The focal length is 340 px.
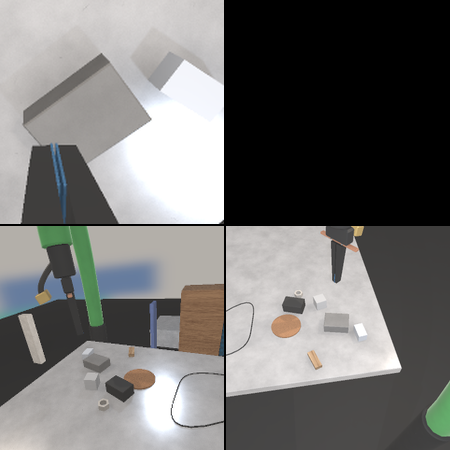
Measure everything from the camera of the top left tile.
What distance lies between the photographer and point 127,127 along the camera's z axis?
0.249 m

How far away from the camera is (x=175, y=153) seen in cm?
30.4

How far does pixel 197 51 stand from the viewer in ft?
0.891

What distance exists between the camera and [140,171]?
30.3 cm

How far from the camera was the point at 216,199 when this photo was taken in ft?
1.090

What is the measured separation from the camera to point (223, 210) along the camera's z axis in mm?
338
